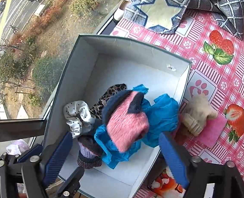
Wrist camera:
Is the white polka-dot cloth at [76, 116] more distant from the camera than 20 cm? yes
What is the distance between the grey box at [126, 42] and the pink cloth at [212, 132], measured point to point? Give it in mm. 257 mm
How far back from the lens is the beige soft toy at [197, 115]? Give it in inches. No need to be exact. 9 in
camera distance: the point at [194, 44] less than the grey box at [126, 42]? no
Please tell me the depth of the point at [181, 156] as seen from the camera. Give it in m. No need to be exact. 0.08 m
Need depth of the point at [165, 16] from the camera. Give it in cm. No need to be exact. 26 cm
